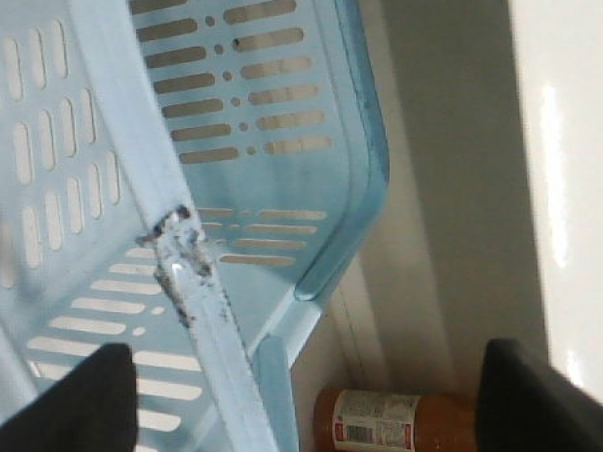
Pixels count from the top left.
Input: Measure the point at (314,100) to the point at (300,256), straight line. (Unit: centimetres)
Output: 9.5 centimetres
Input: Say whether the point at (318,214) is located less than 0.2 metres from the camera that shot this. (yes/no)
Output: no
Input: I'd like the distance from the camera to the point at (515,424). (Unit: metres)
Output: 0.101 metres
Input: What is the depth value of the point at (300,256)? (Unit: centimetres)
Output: 36.6 centimetres
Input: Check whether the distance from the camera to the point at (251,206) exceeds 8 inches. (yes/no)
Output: yes
